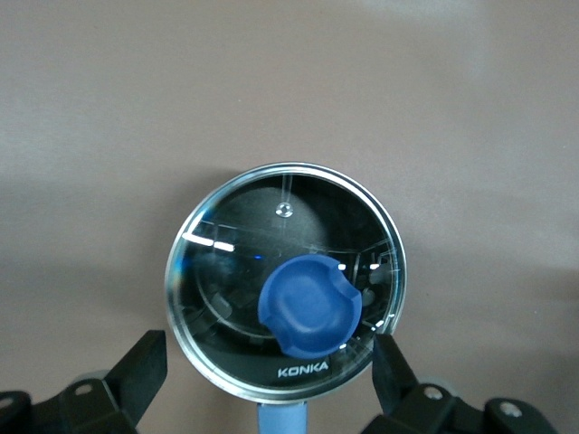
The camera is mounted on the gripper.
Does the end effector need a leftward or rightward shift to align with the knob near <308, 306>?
Right
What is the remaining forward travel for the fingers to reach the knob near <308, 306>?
3.8 cm
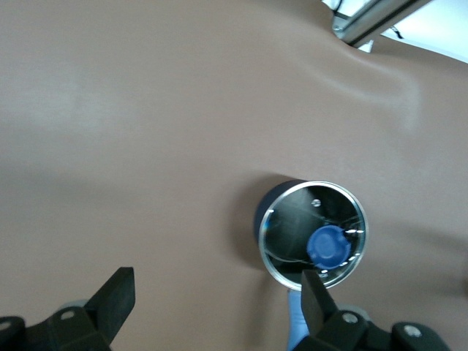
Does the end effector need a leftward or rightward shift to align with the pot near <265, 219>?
Right
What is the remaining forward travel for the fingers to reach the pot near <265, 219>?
25.0 cm
